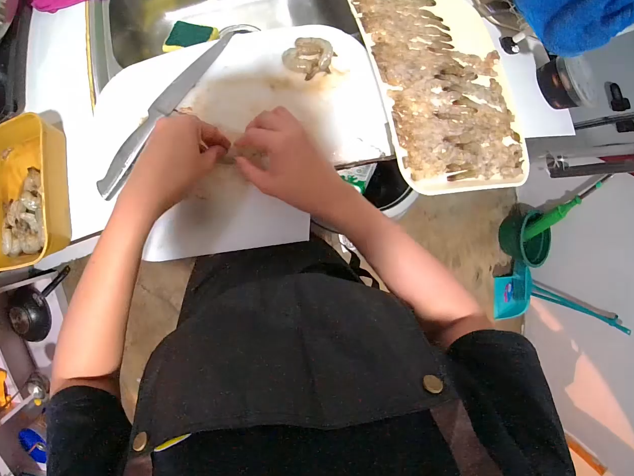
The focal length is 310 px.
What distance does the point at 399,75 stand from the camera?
1.236 feet

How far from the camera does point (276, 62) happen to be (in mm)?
348

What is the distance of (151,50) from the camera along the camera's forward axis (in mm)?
460

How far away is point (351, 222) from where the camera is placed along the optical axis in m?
0.32

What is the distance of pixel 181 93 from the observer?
1.049 ft

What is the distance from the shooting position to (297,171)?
0.30 meters

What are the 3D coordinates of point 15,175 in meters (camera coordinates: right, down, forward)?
(-0.428, -0.108, 0.282)

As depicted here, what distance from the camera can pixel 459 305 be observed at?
31.3 centimetres

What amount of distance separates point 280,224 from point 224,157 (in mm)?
99

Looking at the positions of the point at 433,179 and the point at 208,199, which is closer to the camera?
the point at 208,199

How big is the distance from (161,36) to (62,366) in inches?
23.68

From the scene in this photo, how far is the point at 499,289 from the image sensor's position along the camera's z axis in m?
1.52

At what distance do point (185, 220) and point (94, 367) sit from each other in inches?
7.59

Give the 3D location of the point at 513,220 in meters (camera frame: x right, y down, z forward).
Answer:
(1.153, -0.125, 1.530)

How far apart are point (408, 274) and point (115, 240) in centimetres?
28.5

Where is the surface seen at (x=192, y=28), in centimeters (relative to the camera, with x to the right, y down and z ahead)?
(-21.8, -42.6, 47.5)

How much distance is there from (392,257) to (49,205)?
395 millimetres

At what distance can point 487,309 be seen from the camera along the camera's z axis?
1502 mm

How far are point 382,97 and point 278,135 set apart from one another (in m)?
0.17
